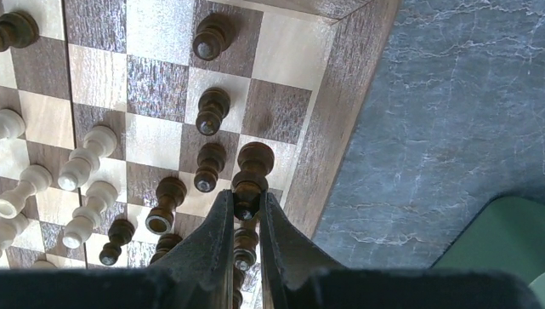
[request] Could you estimate how far the spot at pixel x=439, y=117 is from the camera? Give it in cm. Leave out the unit.
[reply] 20.9
[request] Could you estimate how far the spot at pixel x=14, y=76 is from the camera? Give it in cm. Leave out the unit.
[reply] 17.6
[request] Could you estimate how far the spot at pixel x=28, y=109 is from the camera? Give it in cm. Leave out the unit.
[reply] 18.5
[request] Could you estimate how far the spot at pixel x=110, y=168 is from the camera? Give it in cm. Leave out the unit.
[reply] 20.4
[request] Could you estimate how far the spot at pixel x=378, y=256 is from the camera? Give it in cm. Leave out the unit.
[reply] 26.7
[request] Could you estimate how far the spot at pixel x=65, y=113 is from the camera? Give it in cm. Leave out the unit.
[reply] 18.6
